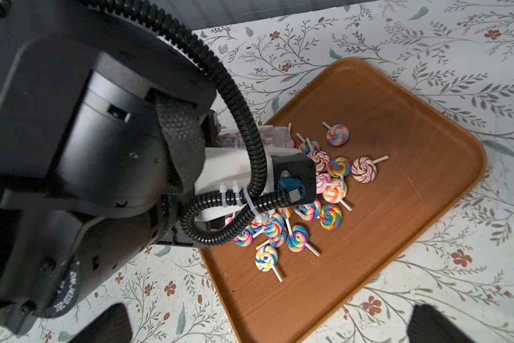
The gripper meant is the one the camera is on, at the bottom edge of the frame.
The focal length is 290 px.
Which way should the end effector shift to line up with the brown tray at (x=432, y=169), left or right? Right for the brown tray at (x=432, y=169).
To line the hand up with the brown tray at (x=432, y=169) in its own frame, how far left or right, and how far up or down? Go 16.1 cm right and 5.3 cm down.
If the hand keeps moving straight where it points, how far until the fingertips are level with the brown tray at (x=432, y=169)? Around 19.8 cm to go.
